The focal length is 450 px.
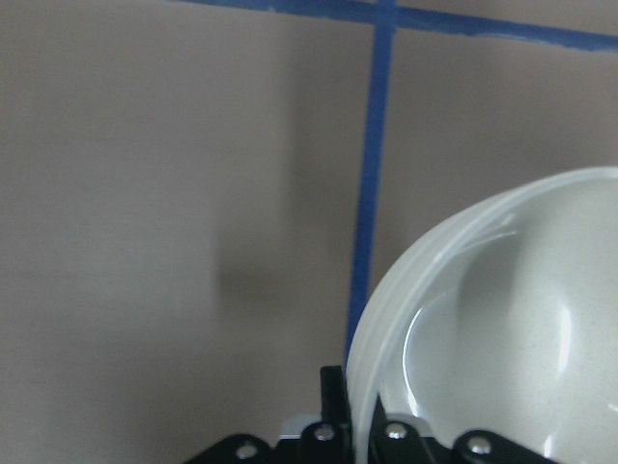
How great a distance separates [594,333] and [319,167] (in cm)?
15.0

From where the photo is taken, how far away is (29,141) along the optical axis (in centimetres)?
20.2

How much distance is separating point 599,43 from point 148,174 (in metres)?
0.266

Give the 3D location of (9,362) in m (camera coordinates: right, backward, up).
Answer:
(-0.143, -0.208, -0.062)

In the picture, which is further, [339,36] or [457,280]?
[339,36]

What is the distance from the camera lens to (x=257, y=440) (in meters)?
0.110

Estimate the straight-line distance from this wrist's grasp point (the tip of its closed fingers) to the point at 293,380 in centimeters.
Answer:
8.7

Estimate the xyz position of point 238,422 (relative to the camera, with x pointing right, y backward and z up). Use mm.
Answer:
(-40, -237, -102)

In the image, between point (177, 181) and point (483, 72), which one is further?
point (483, 72)

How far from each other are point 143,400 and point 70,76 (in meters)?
0.159

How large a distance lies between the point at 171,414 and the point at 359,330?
4.89 inches

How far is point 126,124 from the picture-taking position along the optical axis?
0.210m

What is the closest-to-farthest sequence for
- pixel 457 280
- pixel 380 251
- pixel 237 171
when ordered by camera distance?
pixel 457 280 < pixel 237 171 < pixel 380 251

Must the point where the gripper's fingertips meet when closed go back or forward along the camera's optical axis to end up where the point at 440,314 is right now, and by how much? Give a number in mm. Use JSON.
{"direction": "forward", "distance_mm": 46}

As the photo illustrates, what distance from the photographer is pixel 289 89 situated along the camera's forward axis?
226 millimetres

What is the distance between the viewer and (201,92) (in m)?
0.217

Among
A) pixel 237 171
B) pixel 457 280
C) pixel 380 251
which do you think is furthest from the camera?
pixel 380 251

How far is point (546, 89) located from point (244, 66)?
173mm

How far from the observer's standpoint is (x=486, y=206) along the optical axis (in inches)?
6.01

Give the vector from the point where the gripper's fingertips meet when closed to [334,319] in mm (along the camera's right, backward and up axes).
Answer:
(0, -83, 10)

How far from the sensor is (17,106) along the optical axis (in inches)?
7.84

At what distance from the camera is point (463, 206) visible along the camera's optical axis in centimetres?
25.4

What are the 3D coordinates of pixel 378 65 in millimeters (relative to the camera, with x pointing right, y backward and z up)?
(34, -235, 87)

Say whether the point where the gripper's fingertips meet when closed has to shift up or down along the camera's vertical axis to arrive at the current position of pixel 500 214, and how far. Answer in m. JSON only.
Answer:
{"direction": "up", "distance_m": 0.065}

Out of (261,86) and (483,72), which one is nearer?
(261,86)

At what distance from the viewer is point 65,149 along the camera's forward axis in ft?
0.674

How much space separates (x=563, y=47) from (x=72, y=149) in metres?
0.270
